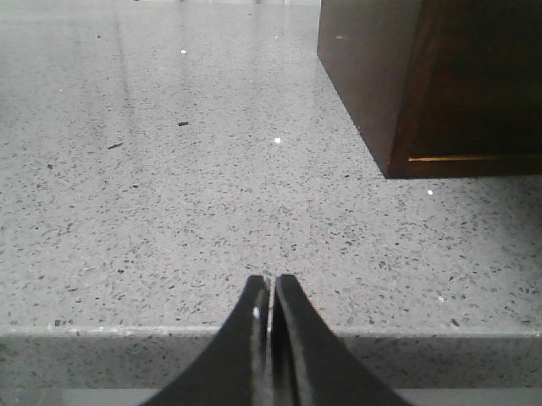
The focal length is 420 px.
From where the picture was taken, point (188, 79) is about 39.8 centimeters away.
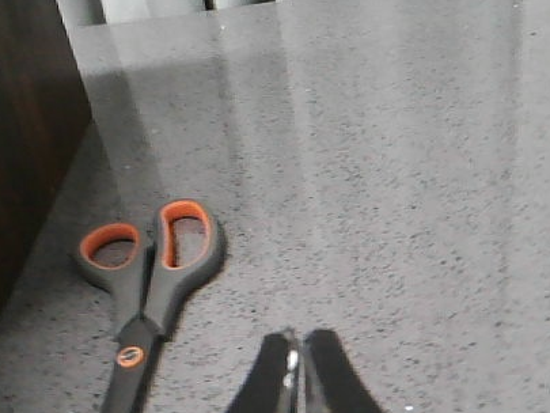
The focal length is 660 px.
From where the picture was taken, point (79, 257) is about 34.7 centimeters away.
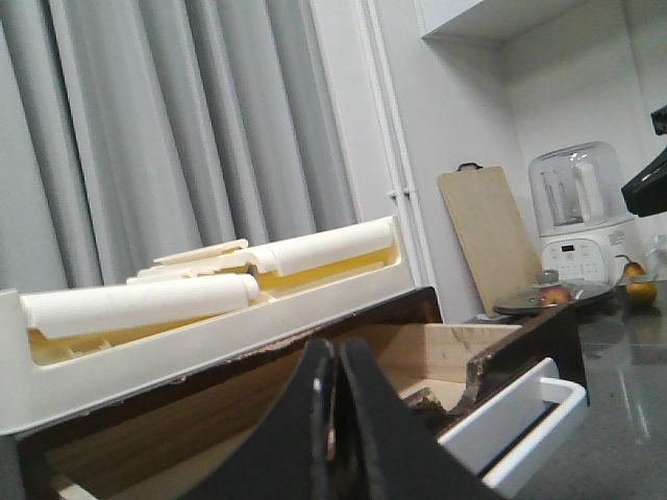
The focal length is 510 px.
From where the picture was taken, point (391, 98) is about 123.8 centimeters away.
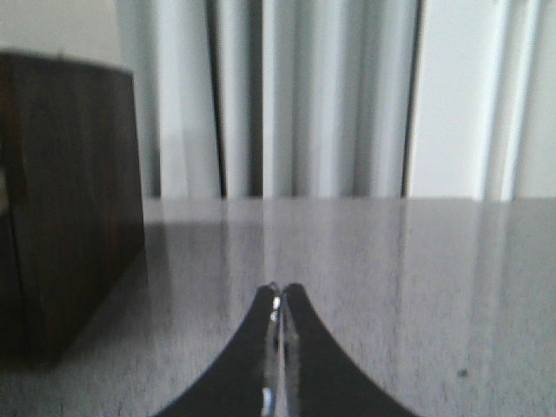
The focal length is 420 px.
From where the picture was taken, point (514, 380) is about 28.5 centimeters away.
